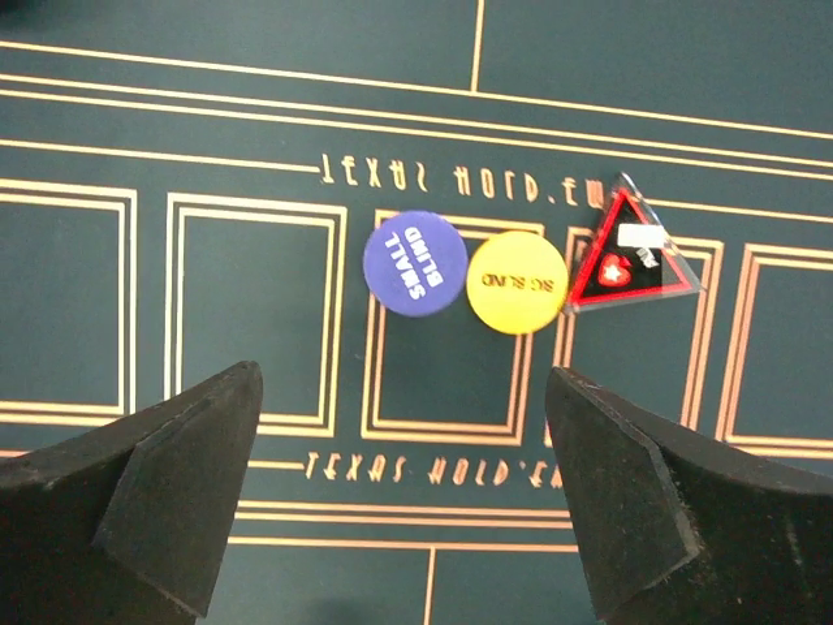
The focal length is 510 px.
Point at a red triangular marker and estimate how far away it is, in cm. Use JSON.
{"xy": [628, 253], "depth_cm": 23.9}
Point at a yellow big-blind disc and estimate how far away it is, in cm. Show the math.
Position in the image: (517, 281)
Edges: (517, 231), (517, 335)
Span in the image = 335 - 231 = 104 px
Real span: about 4.9 cm
Depth = focal length * real span / span in the image = 510 * 4.9 / 104 = 24.0 cm
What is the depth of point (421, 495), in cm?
25.3
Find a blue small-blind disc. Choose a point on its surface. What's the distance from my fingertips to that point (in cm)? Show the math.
Where the fingertips would meet: at (403, 375), depth: about 14.9 cm
Blue small-blind disc: at (414, 262), depth: about 23.5 cm
Ahead = object depth - fingertip depth = 23.5 - 14.9 = 8.6 cm
Right of the fingertips: about 0.3 cm
Down from the fingertips: about -4.1 cm
Distance = sqrt(ahead^2 + right^2 + down^2) = sqrt(8.6^2 + 0.3^2 + (-4.1)^2) = 9.5 cm
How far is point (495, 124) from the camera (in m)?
0.233
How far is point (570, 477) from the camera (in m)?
0.126
